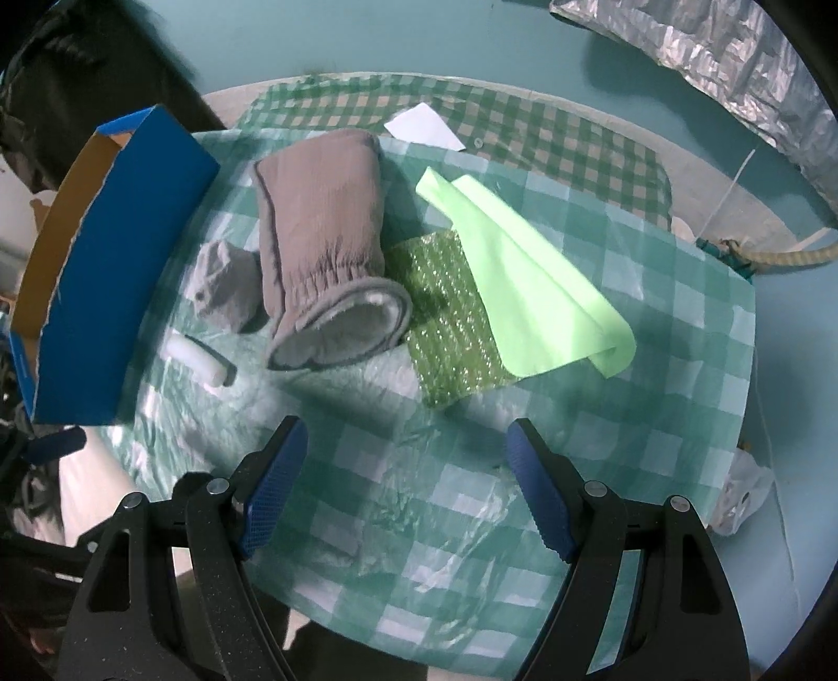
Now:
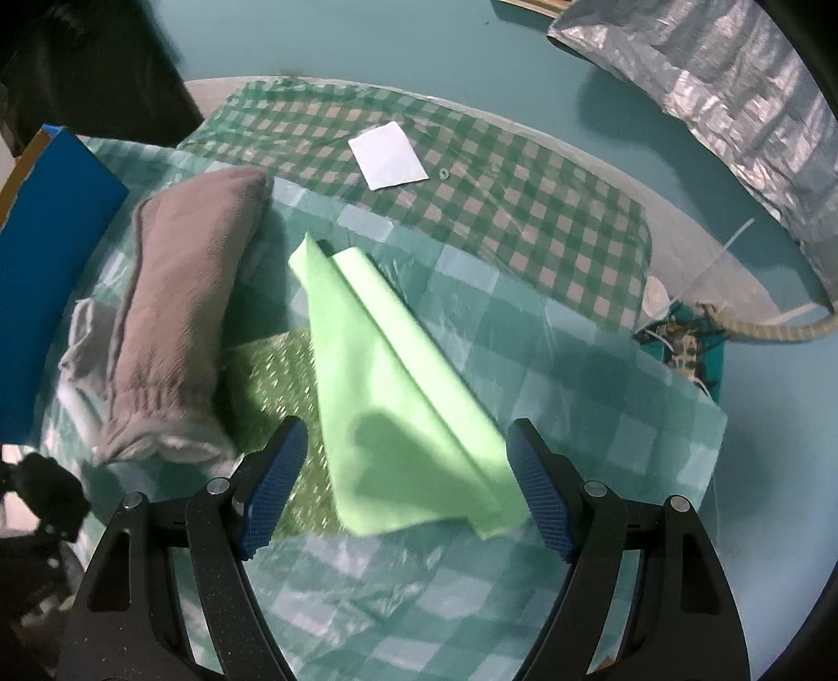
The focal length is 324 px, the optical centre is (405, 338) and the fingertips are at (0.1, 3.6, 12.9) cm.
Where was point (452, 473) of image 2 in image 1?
[574, 322]
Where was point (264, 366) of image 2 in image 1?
[422, 257]
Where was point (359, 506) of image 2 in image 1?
[515, 354]
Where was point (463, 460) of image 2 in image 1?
[580, 313]
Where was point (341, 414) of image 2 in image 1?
[490, 283]
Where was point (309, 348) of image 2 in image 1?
[455, 240]
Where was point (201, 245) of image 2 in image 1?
[355, 171]
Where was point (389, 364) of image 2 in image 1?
[514, 249]
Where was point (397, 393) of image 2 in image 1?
[524, 267]
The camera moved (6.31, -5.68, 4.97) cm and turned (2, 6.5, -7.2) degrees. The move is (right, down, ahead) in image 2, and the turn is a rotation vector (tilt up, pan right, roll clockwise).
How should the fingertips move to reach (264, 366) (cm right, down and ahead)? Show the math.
Match in image 1: (422, 257)
Lens distortion: too large to triangulate
Depth: about 14.8 cm
Right of the camera: about -6.9 cm
Down from the camera: about 1.4 cm
Offset = (right, down, depth) - fingertips = (-6.9, 1.4, 14.8) - (0.1, 3.6, 12.9) = (-7.0, -2.2, 1.9) cm
Between the fingers? no
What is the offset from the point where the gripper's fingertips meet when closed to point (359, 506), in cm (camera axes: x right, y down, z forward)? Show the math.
Match in image 1: (515, 354)
Lens distortion: too large to triangulate
Depth: about 13.6 cm
Right of the camera: about -2.2 cm
Down from the camera: about 7.9 cm
Offset = (right, down, depth) - fingertips = (-2.2, 7.9, 13.6) - (0.1, 3.6, 12.9) = (-2.3, 4.3, 0.7) cm
Between the fingers? no
